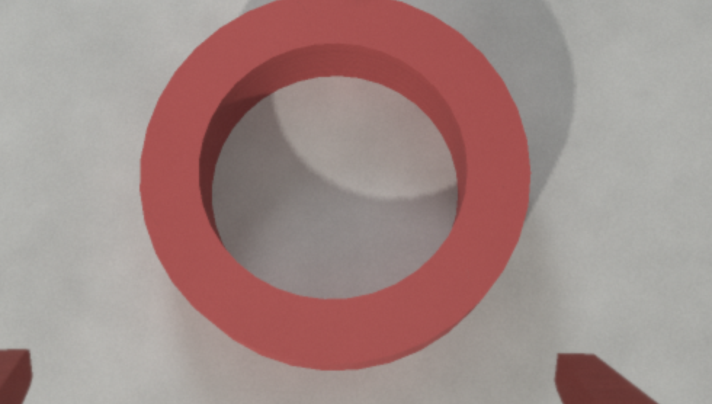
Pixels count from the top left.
Q1. The surface at (x=513, y=359) is how far from the camera in millimetres?
A1. About 253 mm.

Q2. How far apart are the surface at (x=330, y=101) and the surface at (x=600, y=79) in real space, point to point in millimetres?
A2. About 85 mm.

Q3. How far does the surface at (x=583, y=194) sit from the surface at (x=31, y=50) in millimetres?
A3. About 184 mm.

Q4. Range to the surface at (x=31, y=159) in millimetres?
A4. About 270 mm.

Q5. Checking: how far is the surface at (x=330, y=101) from my camera right now in millimetres?
A5. About 275 mm.

